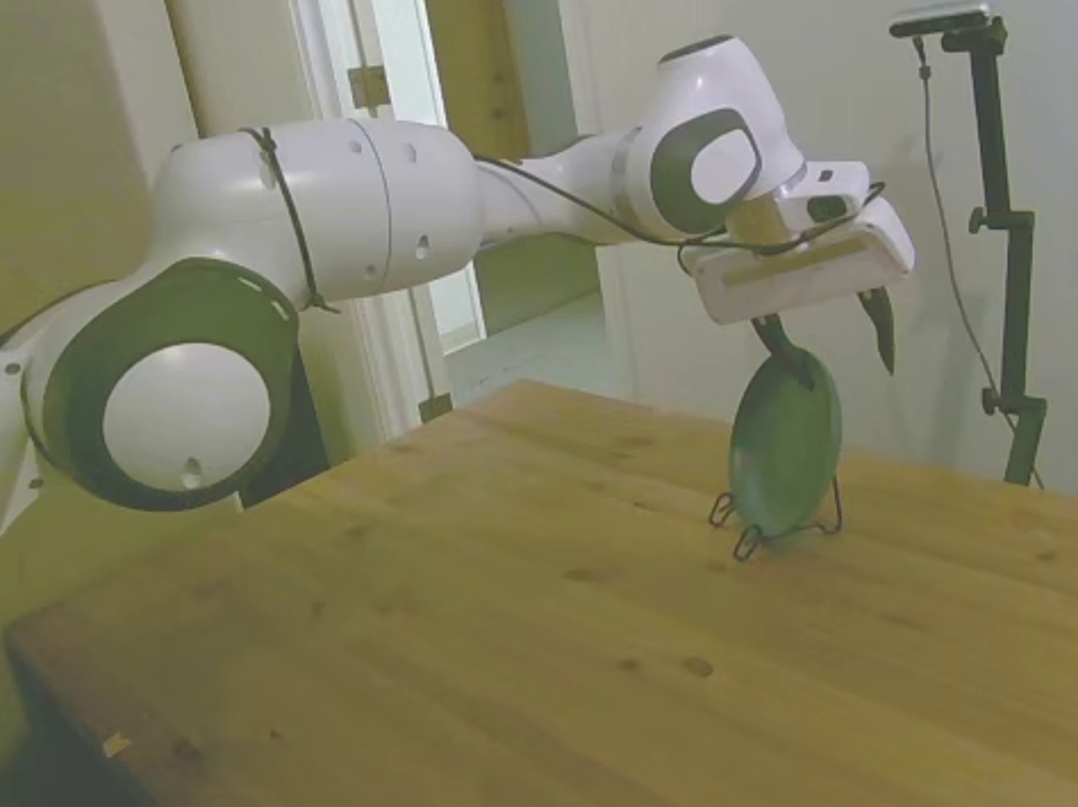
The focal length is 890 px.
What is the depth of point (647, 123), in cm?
68.8
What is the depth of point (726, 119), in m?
0.683
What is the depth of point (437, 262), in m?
0.542
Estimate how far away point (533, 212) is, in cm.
71.5
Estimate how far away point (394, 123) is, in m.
0.536
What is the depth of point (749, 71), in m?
0.715
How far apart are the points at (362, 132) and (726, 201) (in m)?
0.274
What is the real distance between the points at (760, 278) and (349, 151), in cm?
41.4
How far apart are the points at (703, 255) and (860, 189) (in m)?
0.160
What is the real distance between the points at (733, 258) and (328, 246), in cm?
40.3
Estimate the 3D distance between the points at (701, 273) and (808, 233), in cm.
11.2
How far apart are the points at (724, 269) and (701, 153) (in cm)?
18.1
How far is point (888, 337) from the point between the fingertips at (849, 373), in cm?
6.6
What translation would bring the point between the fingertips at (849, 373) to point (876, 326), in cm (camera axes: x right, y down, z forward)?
1.3, -4.8, -5.1
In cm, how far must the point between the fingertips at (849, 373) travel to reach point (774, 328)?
8.7
